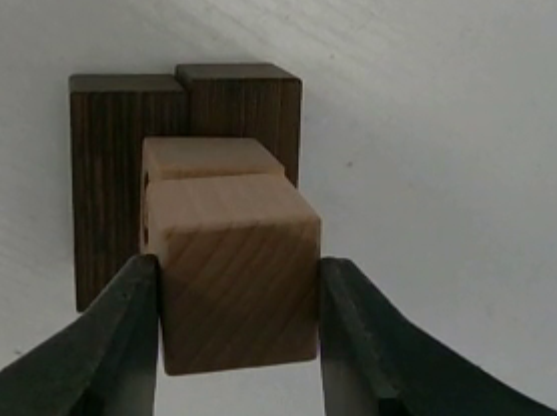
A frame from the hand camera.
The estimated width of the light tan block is 0.028m.
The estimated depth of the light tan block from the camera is 0.139m.
